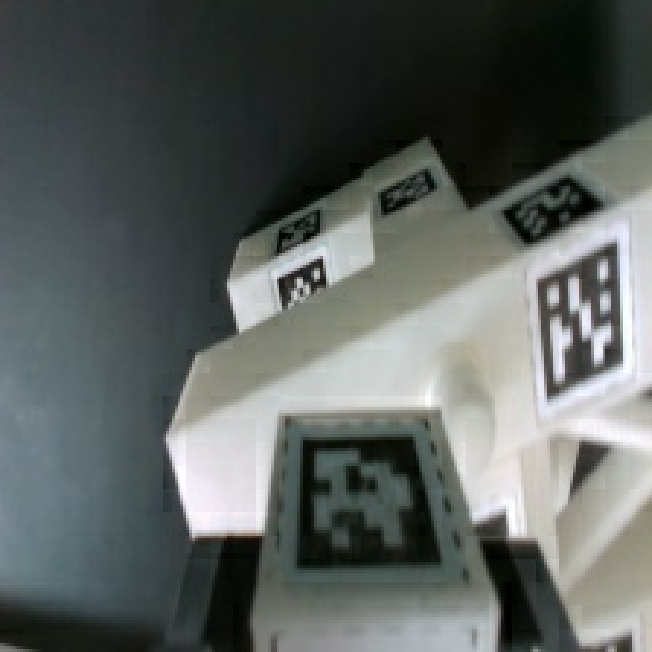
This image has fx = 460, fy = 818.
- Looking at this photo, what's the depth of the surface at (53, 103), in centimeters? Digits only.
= 20
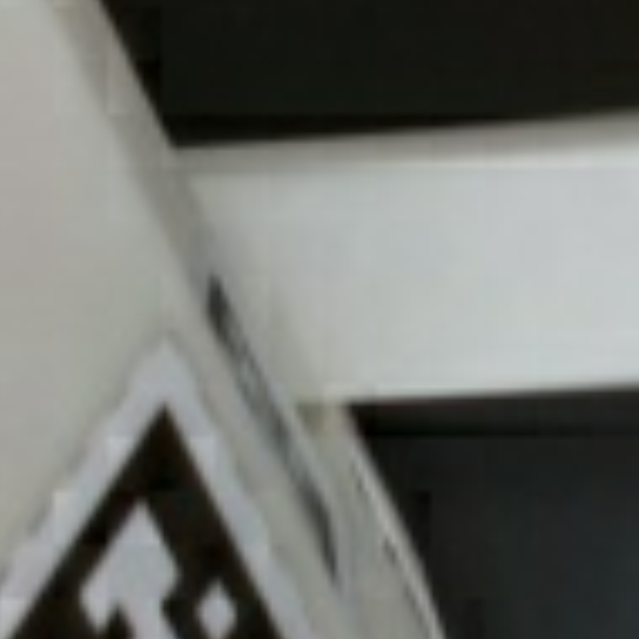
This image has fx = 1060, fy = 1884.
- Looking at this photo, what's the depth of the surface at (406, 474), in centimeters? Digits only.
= 19
